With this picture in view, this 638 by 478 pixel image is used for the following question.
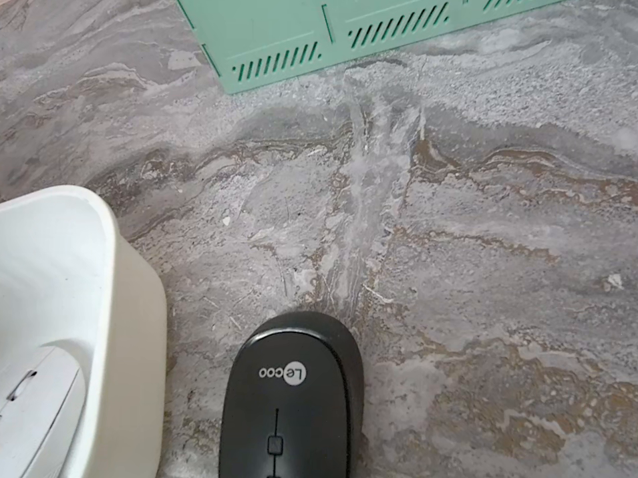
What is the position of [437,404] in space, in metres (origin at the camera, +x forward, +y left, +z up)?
(0.192, -0.051, -0.067)

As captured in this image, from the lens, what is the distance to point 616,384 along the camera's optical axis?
0.582 ft

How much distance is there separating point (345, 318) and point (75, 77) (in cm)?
33.6

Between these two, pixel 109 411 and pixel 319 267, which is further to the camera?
pixel 319 267

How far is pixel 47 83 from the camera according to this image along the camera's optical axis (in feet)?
1.35

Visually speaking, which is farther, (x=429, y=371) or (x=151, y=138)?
(x=151, y=138)

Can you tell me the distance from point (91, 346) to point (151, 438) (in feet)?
0.26

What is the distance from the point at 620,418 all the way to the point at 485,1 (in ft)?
0.73

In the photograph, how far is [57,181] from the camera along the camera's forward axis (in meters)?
0.34

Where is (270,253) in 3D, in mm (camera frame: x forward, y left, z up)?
(253, 28, -8)

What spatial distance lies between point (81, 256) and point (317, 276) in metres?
0.14

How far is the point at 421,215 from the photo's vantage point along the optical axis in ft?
0.78

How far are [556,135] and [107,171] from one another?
0.29 meters

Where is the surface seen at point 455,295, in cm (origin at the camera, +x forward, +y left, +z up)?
(21.2, -6.4, -2.5)

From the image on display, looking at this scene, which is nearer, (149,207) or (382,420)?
(382,420)

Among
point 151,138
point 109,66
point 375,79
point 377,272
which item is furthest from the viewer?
point 109,66

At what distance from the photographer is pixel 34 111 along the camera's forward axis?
395 millimetres

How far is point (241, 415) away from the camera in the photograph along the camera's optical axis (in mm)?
184

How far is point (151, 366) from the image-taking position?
0.21 m

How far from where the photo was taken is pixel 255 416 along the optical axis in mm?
181

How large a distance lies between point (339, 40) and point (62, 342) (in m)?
0.24

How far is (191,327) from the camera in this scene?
0.24 m

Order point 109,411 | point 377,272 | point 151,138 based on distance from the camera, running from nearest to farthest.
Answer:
1. point 109,411
2. point 377,272
3. point 151,138
